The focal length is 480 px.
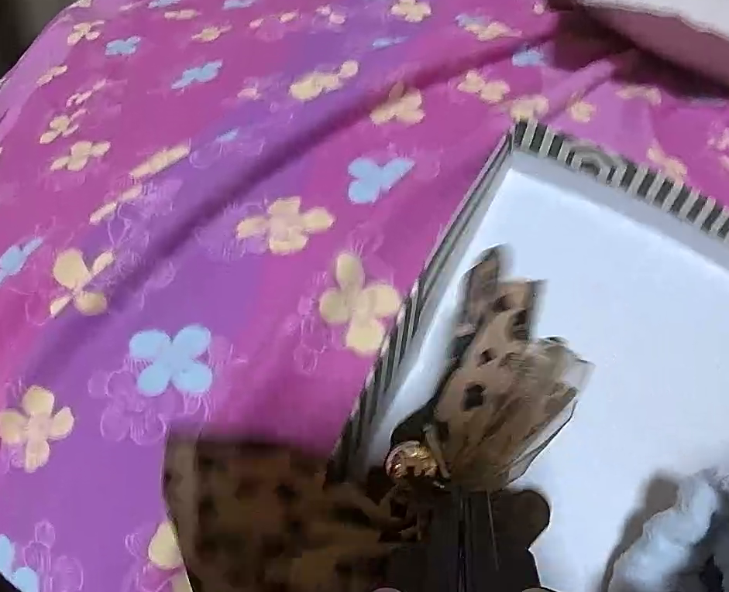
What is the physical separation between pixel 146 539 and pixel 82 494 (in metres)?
0.036

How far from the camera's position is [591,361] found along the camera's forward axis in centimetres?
18.2

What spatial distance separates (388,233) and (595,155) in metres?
0.117

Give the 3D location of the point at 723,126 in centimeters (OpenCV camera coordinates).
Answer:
(29.8, -16.9, 31.3)

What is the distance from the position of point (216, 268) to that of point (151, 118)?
0.173 m

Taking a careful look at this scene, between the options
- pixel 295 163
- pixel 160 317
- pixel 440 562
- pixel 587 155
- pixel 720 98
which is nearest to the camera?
pixel 440 562

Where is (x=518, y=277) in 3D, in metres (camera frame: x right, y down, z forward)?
(0.069, -0.009, 0.207)

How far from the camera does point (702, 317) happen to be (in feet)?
0.641

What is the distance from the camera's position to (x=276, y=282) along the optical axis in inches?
8.36

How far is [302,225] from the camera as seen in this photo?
0.758ft

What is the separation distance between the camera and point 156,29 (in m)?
0.403

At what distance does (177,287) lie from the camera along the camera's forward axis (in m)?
0.211

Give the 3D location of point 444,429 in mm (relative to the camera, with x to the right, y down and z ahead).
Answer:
(22, 38, 130)

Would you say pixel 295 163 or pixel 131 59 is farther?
pixel 131 59

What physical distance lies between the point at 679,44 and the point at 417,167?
0.283 meters

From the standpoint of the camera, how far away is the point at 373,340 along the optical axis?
7.48 inches

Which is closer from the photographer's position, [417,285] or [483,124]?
[417,285]

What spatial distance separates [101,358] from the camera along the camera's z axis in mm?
189

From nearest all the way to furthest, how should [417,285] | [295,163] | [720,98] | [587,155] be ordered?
1. [417,285]
2. [587,155]
3. [295,163]
4. [720,98]

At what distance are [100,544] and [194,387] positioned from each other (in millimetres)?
74

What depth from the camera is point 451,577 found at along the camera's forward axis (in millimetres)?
77

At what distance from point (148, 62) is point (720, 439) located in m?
0.491

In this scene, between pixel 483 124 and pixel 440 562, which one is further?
pixel 483 124
